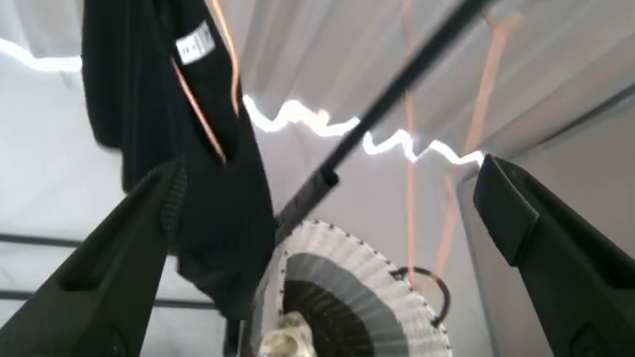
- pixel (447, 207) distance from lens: 5.3 ft
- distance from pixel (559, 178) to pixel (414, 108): 1.7 ft
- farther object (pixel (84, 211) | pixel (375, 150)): pixel (375, 150)
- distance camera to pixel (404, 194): 5.1 ft
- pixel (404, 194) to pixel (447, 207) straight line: 0.7 ft
